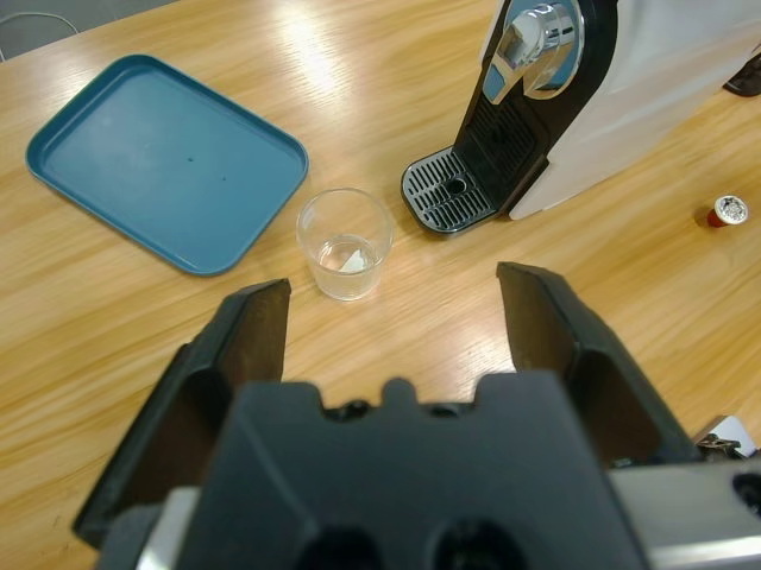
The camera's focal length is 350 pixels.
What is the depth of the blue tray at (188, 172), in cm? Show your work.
Actual size ≈ 23.6 cm
Edges: (73, 99), (268, 223)
Apparent size = √((268 − 73)² + (223 − 99)²) = 231 px
Depth = focal length × actual size ÷ apparent size = 350 × 23.6 ÷ 231 = 35.8 cm
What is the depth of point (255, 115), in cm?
36.0
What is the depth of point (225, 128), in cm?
36.3
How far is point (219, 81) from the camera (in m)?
0.378
